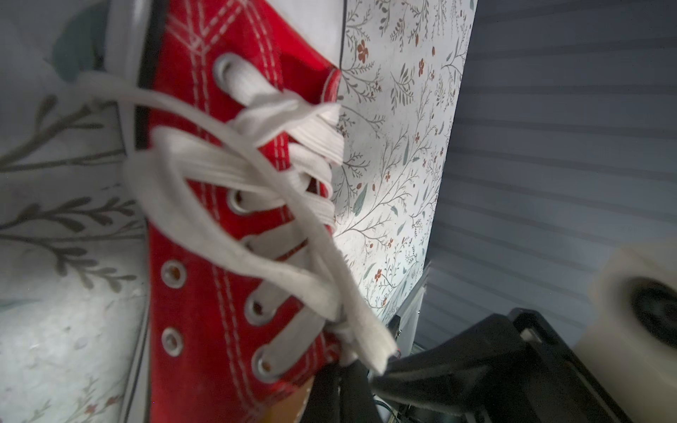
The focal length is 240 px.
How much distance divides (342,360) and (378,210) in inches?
8.46

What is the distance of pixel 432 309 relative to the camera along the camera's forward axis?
2.178 ft

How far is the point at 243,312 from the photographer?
0.07 metres

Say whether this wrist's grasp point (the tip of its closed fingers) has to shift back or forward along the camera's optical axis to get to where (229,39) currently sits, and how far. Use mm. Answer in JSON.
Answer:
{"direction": "back", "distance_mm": 22}

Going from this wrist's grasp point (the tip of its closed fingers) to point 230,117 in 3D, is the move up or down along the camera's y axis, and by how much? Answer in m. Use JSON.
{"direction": "up", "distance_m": 0.078}

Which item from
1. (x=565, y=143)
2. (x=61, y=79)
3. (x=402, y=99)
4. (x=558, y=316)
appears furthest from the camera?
(x=558, y=316)

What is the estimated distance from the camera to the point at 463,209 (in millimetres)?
543

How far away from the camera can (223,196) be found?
0.07 meters

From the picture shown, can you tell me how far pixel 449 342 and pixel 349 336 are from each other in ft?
0.30

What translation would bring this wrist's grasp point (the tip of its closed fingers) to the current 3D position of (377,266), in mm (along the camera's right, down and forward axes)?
(54, 19, 226)

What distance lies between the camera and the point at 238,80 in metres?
0.07

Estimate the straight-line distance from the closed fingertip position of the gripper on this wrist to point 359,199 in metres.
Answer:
0.15

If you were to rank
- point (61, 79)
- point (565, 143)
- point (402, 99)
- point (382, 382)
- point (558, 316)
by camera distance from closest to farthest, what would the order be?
point (61, 79) < point (382, 382) < point (402, 99) < point (565, 143) < point (558, 316)

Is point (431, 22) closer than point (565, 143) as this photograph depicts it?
Yes

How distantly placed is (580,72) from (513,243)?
299 millimetres

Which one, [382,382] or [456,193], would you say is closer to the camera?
[382,382]

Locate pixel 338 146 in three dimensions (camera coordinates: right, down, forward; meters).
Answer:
(0.000, -0.026, 0.100)

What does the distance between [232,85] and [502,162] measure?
0.55m

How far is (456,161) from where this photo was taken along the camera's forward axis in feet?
1.73

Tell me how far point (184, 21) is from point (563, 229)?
60.5 cm

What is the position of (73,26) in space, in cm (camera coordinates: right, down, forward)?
(-7.8, -5.1, 7.0)

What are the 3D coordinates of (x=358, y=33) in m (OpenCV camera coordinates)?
(0.016, -0.122, 0.173)

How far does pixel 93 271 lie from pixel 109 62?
0.07 m

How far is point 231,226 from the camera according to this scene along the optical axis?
7.1 cm

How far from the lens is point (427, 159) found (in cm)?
37.9

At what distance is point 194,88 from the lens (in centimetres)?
7.3

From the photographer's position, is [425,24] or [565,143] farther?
[565,143]
